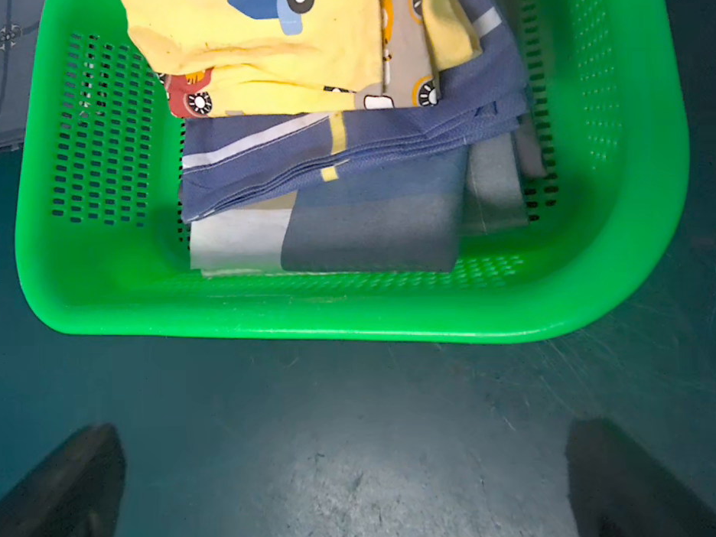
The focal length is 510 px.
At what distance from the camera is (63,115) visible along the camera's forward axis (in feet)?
1.126

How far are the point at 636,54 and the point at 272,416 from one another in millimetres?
282

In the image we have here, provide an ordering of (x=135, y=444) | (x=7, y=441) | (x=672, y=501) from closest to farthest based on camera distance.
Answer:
(x=672, y=501) < (x=135, y=444) < (x=7, y=441)

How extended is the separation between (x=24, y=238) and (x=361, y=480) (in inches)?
10.07

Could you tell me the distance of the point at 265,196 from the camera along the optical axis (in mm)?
305

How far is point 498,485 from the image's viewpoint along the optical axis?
291mm

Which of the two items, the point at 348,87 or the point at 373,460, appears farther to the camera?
the point at 373,460

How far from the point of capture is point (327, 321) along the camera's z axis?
0.753 ft

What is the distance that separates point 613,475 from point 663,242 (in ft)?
0.392

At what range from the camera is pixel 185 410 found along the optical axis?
0.386 meters

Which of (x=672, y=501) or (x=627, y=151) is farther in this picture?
(x=627, y=151)

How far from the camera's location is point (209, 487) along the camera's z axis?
14.64 inches

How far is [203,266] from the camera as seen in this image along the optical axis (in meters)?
0.330

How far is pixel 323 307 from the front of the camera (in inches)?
9.21

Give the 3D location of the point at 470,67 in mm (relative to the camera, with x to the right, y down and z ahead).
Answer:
(56, -95, 250)

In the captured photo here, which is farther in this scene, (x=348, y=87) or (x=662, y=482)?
(x=348, y=87)

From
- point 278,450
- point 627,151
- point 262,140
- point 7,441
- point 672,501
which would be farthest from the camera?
point 7,441

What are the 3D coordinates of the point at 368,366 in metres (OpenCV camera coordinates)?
(0.005, 0.052, 0.326)

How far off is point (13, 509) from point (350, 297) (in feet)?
0.565

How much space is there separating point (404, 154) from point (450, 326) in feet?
0.326

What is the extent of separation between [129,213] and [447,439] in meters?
0.264

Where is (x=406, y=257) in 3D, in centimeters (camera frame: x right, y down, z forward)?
(2.4, -0.7, 26.0)

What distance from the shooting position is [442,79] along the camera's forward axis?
259 mm
